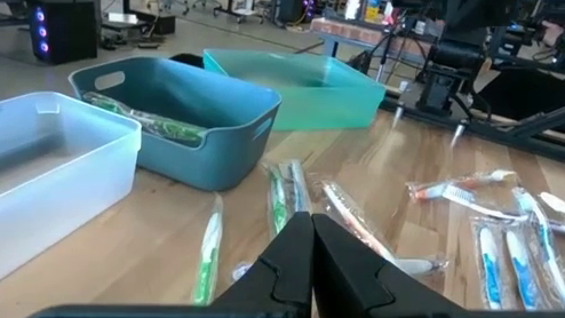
range to the spot at [78, 93]: 37 centimetres.
range to the spot at [413, 246]: 36 centimetres.
range to the spot at [550, 160]: 62 centimetres.
range to the spot at [427, 125]: 67 centimetres.
range to the spot at [326, 313]: 8 centimetres.
